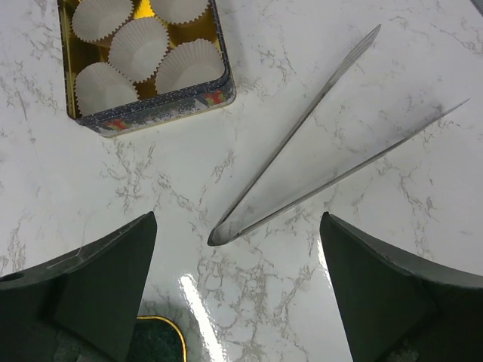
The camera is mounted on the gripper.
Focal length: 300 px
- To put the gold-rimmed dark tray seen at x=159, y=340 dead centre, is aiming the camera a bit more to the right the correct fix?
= no
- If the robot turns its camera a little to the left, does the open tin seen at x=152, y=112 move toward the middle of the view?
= yes
